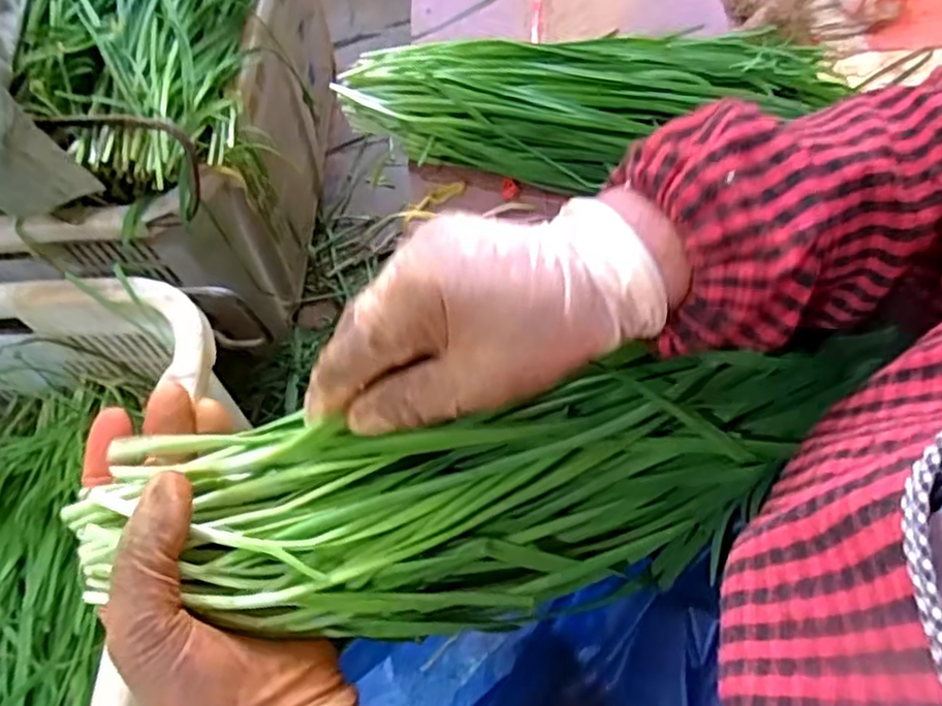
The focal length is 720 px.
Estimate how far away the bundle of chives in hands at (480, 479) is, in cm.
31.6
